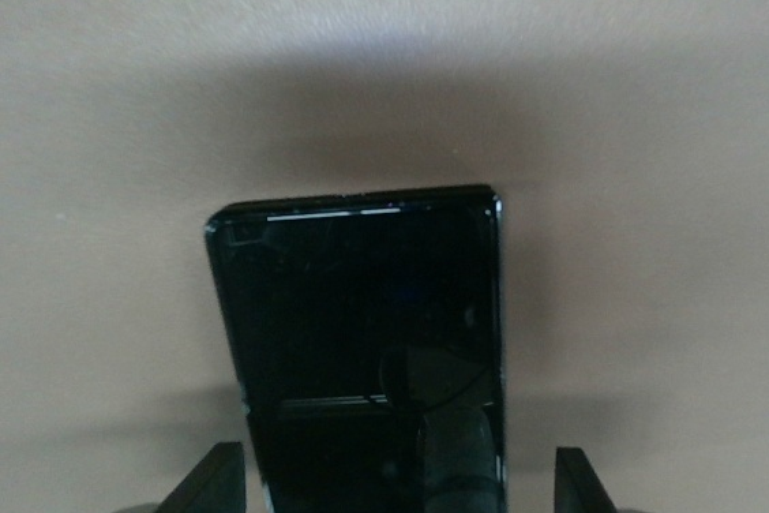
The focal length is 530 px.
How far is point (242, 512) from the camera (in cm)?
14.9
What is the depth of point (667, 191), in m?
0.14
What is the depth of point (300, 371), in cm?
13.6
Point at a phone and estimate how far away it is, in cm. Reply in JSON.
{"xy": [362, 298], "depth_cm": 12.9}
